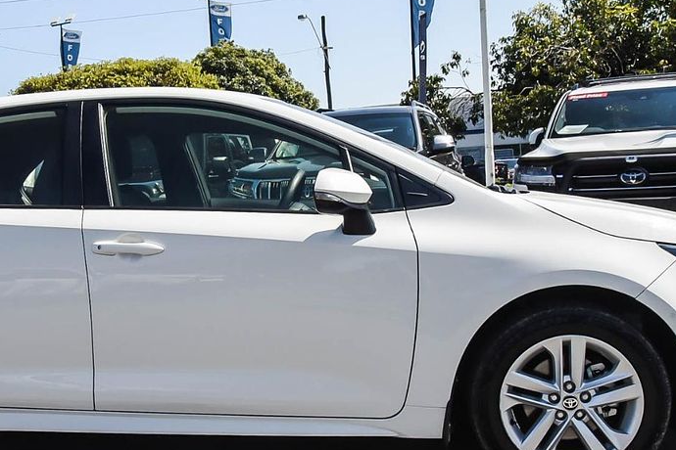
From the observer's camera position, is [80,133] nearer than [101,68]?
Yes

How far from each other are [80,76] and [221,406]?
142ft

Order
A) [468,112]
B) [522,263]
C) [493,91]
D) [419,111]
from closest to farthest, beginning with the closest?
[522,263]
[419,111]
[493,91]
[468,112]

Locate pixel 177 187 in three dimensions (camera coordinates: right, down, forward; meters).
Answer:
(-0.68, -0.16, 4.43)

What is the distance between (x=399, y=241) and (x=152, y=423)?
4.19 feet

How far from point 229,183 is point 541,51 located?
66.1 feet

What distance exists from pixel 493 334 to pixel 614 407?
0.57 metres

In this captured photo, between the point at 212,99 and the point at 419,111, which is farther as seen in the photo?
the point at 419,111

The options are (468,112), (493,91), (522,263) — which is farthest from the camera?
(468,112)

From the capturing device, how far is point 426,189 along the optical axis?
171 inches

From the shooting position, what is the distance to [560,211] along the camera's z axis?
4.32 m

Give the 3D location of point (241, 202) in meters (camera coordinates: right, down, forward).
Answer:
(-0.41, -0.09, 4.38)

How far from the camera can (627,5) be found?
23.5 m

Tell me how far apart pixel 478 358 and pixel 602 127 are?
7.22m

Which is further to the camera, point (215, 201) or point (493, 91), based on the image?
point (493, 91)

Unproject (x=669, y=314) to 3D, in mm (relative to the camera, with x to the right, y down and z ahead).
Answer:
(1277, 348, 4139)

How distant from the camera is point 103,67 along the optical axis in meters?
46.1

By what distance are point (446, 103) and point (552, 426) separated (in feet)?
107

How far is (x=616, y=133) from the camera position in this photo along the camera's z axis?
415 inches

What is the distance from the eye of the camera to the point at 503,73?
2498cm

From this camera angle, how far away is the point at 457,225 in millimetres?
4244

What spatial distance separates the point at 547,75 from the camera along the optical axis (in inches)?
934

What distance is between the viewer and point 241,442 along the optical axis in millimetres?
5107
